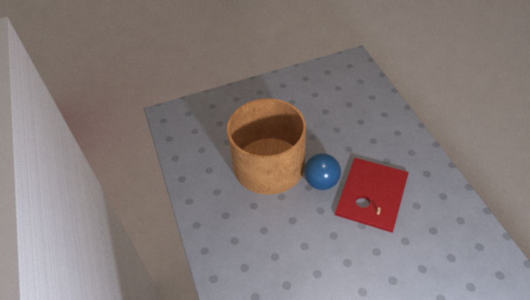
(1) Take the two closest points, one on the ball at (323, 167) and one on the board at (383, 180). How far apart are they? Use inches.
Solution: 0.6 inches
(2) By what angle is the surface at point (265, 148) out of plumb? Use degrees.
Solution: 90 degrees
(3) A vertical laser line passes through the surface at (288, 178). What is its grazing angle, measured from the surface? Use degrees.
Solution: 0 degrees
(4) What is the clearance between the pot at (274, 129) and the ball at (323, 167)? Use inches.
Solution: 0.2 inches
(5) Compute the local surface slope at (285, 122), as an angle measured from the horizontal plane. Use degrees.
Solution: 90 degrees
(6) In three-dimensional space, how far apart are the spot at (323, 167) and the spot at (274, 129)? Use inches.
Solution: 6.0 inches
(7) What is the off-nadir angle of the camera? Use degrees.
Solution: 39 degrees
